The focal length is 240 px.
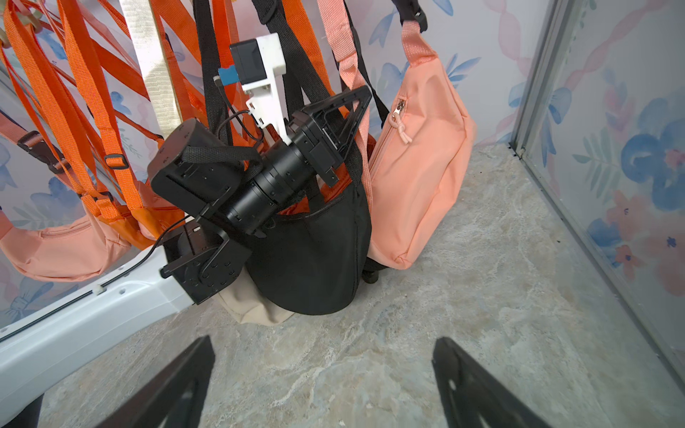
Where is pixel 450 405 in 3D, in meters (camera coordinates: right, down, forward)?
(0.044, 0.064, 0.086)

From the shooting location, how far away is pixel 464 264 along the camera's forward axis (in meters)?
0.419

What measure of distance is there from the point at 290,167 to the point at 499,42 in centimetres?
52.0

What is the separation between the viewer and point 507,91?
531 mm

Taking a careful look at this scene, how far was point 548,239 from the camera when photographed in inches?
16.10

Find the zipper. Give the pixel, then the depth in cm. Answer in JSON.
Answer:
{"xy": [393, 126], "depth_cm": 34.2}

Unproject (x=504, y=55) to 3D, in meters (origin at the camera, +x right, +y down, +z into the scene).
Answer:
(0.361, -0.302, 0.487)

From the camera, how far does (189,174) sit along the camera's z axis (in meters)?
0.205

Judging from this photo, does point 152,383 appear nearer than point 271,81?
Yes

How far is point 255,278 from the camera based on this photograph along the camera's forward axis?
40.6cm

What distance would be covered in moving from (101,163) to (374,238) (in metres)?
0.454

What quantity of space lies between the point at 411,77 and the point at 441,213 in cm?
19.3

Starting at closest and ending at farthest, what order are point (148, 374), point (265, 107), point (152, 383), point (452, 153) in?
point (152, 383) → point (265, 107) → point (452, 153) → point (148, 374)

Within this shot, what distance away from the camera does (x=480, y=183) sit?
52.3 centimetres

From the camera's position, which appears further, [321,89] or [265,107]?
[321,89]

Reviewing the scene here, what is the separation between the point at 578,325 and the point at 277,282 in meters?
0.434

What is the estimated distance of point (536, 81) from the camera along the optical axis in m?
0.491

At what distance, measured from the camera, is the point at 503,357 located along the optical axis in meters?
0.326
